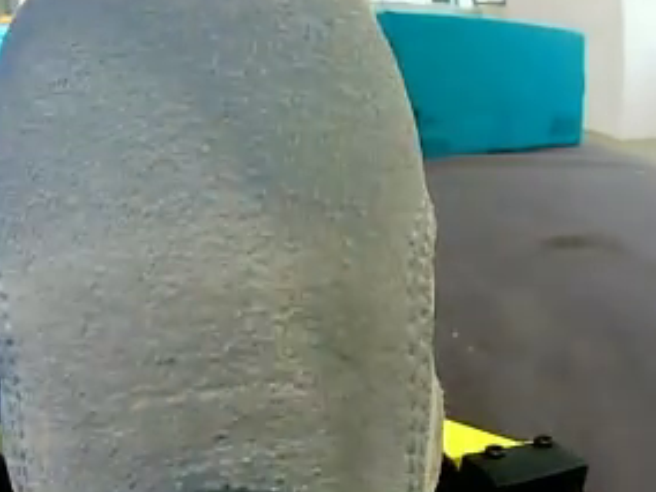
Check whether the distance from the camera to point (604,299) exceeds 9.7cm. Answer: Yes.
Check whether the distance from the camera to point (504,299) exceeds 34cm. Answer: No.
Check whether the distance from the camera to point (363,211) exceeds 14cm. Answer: No.
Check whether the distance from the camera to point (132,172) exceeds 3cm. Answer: Yes.
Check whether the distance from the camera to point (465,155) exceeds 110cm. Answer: No.
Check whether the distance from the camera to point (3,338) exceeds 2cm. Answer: Yes.
